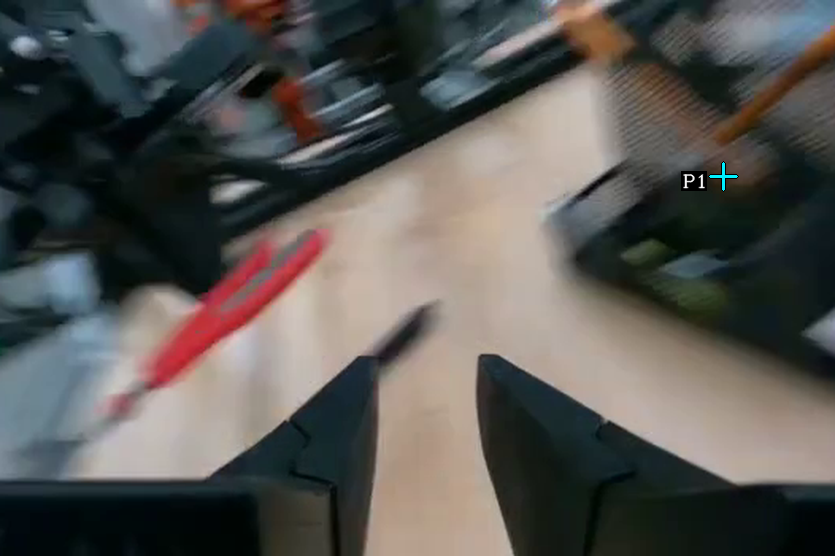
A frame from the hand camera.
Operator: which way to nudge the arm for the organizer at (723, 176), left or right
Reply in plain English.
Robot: To grasp the organizer at (723, 176), the jaws have to slide right.
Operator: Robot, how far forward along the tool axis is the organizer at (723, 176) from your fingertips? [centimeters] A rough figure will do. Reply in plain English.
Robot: In the gripper's forward direction, the gap from the tips to the organizer at (723, 176) measures 13 centimetres.
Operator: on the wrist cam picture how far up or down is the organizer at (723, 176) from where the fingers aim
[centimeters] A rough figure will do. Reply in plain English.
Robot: Measured in the wrist cam image, the organizer at (723, 176)'s vertical distance from the end effector's aim line is 2 centimetres up.
